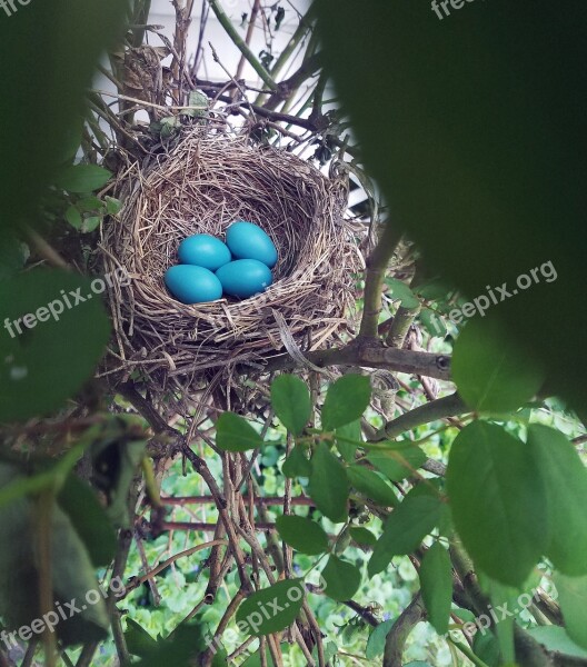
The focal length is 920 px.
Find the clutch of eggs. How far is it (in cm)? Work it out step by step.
Location: (222, 265)
Opposite edges: (166, 284), (276, 248)
Apparent size = sqrt((276 - 166)**2 + (284 - 248)**2) = 116 px
Actual size ~ 5.6 cm
Distance from the camera = focal length * actual size / apparent size = 920 * 5.6 / 116 = 44.4 cm
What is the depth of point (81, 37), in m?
0.15
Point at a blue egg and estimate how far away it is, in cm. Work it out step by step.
Location: (192, 284)
Opposite edges: (165, 276), (221, 292)
Apparent size = sqrt((221 - 165)**2 + (292 - 276)**2) = 58 px
Actual size ~ 2.7 cm
Distance from the camera = focal length * actual size / apparent size = 920 * 2.7 / 58 = 42.8 cm
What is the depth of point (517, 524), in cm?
17.5
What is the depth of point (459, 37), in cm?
15.1
